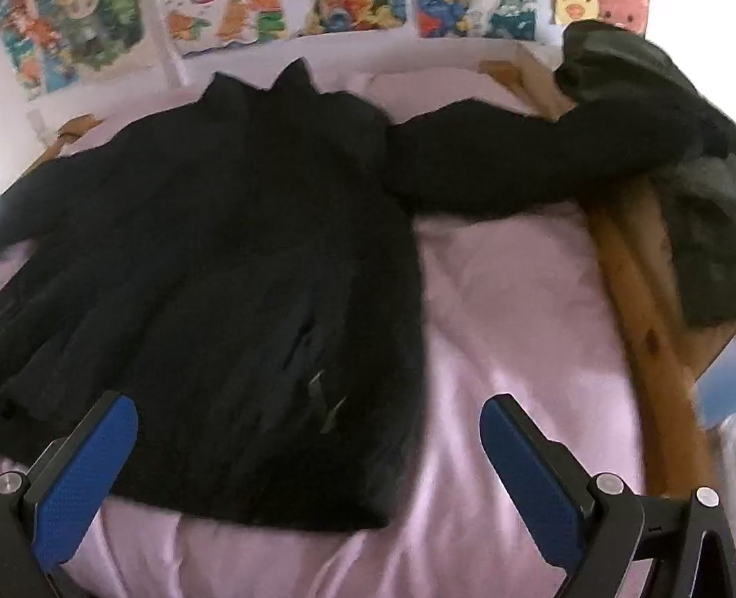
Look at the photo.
how far between point (101, 116) and point (192, 155)
Report lengths in m. Roughly is fine. Use a full sentence.
Going straight from point (101, 116) to point (192, 155) covers 0.57 m.

At what distance from the camera does point (101, 116) appear? Report lengths in m. Roughly is fine. Use a full sentence.
Point (101, 116) is at a depth of 0.84 m.

Compute the depth of point (192, 155) in camera coordinates. Report lengths in m. Roughly is fine. Use a full sentence.
The depth of point (192, 155) is 0.56 m.

Compare the depth of point (17, 20) and point (489, 233); which is closer to the camera? Use a full sentence.
Between point (17, 20) and point (489, 233), the lens is nearest to point (489, 233).

Verify: point (480, 117) has smaller depth from the camera than point (138, 78). True or false?
True

Distance of point (449, 528) from the lens? Report lengths in m. Roughly is fine. Use a full sentence.
Judging by eye, point (449, 528) is 0.23 m from the camera.

Can you estimate how far point (449, 528) is from point (138, 78)? Report lengths in m. Roughly is fine. Use a full sentence.
Measured point to point, point (138, 78) and point (449, 528) are 1.05 m apart.

